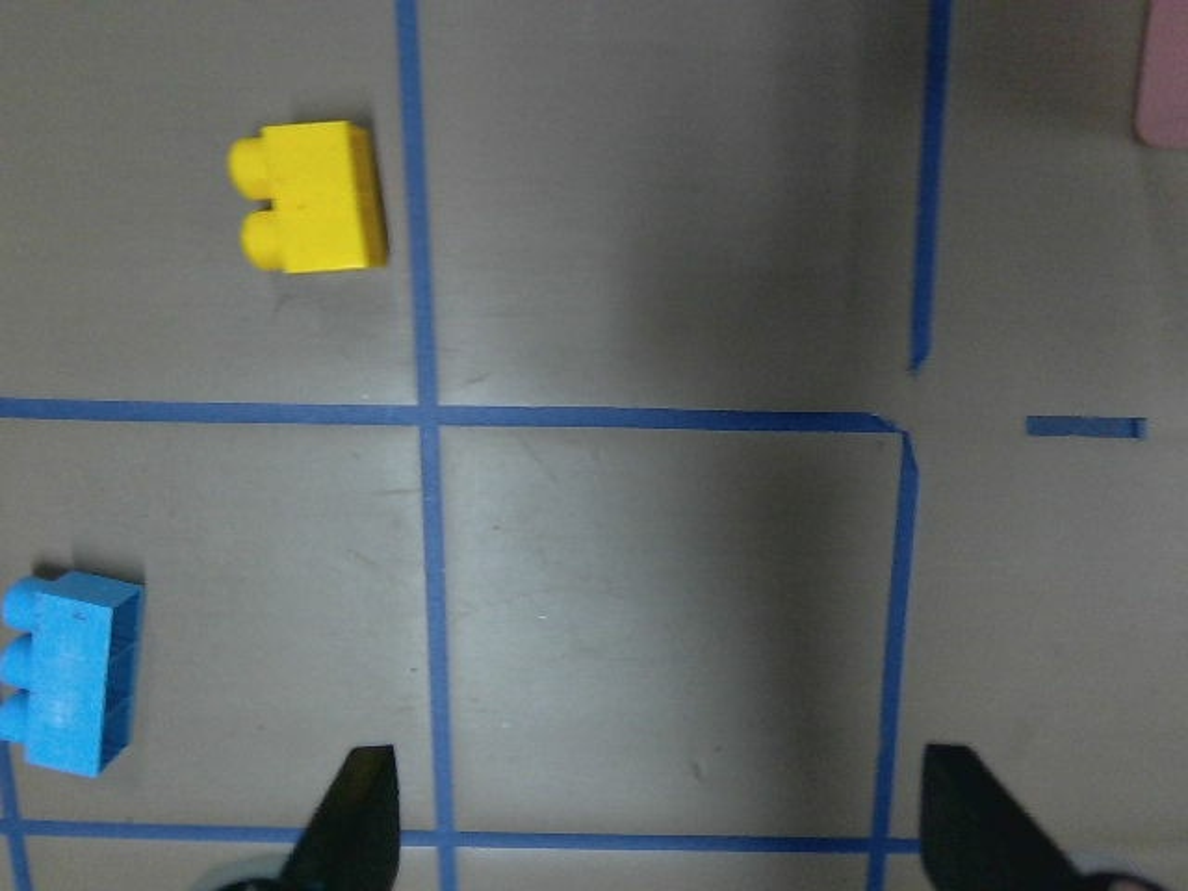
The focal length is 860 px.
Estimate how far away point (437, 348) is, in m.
0.416
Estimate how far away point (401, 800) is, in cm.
46.9
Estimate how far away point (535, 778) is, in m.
0.465
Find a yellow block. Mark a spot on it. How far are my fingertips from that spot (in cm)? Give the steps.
Where the fingertips would meet: at (665, 757), depth ≈ 16.0 cm
Yellow block: at (312, 195), depth ≈ 37.1 cm
Ahead = object depth - fingertip depth = 37.1 - 16.0 = 21.1 cm
Right of the fingertips ≈ -13.6 cm
Down from the fingertips ≈ -16.7 cm
Distance = √(ahead² + right² + down²) = √(21.1² + (-13.6)² + (-16.7)²) = 30.2 cm
